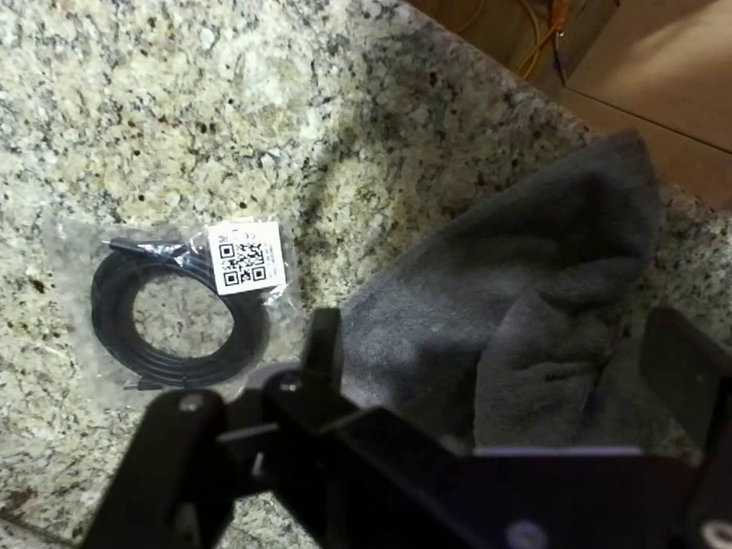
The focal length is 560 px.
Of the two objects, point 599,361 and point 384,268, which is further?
point 384,268

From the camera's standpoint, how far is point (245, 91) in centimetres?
38.5

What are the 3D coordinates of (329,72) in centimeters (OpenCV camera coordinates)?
(-2.4, -13.5, 37.6)

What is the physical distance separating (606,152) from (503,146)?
0.07 metres

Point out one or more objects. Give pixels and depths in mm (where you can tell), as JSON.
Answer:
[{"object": "bagged black cable", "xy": [178, 329]}, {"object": "cloth", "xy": [548, 252], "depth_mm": 403}]

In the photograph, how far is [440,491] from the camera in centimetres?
7.7

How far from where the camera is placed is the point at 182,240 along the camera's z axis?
1.372 ft

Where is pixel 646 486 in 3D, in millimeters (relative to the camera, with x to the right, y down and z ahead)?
(45, 34, 87)

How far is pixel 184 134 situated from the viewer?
15.75 inches

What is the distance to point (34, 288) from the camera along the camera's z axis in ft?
1.50

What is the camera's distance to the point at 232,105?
38.9 cm

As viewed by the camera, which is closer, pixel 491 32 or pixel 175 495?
pixel 175 495

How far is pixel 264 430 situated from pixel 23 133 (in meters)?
0.39

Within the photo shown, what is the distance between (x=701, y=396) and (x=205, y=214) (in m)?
0.36

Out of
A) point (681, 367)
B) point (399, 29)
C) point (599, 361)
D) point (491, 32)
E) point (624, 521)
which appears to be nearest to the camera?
point (624, 521)

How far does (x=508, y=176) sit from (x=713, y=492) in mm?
341

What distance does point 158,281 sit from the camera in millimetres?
448

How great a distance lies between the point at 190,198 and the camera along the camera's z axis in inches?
16.47
